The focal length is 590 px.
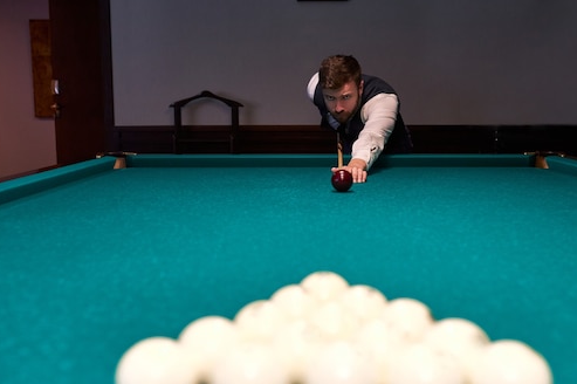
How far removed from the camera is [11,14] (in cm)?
685

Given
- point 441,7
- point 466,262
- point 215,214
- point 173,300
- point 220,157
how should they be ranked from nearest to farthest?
point 173,300 < point 466,262 < point 215,214 < point 220,157 < point 441,7

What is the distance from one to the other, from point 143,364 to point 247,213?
1.04 meters

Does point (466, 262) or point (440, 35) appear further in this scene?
point (440, 35)

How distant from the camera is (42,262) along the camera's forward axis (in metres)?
1.13

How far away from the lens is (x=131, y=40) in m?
4.66

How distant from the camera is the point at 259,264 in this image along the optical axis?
1.09 meters

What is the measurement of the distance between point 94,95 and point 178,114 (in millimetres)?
1123

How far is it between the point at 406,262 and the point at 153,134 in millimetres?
3884

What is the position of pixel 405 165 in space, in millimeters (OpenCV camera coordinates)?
(538, -121, 2686)

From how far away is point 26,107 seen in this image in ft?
22.9

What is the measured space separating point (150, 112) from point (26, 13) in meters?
3.18

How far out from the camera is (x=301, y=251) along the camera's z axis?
119cm

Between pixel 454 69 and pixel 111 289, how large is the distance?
4.09m

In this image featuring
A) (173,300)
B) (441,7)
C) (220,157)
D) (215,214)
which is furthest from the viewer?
(441,7)

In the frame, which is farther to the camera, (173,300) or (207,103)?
(207,103)

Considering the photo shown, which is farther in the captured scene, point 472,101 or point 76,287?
point 472,101

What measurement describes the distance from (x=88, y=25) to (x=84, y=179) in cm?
320

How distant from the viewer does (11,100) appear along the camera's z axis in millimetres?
6973

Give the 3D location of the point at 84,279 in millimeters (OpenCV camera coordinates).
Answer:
(-352, 151, 1020)

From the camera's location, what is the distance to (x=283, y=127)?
15.2 feet

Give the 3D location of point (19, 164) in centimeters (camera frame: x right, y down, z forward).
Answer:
(-319, -32, 705)

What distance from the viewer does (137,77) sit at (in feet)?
15.4
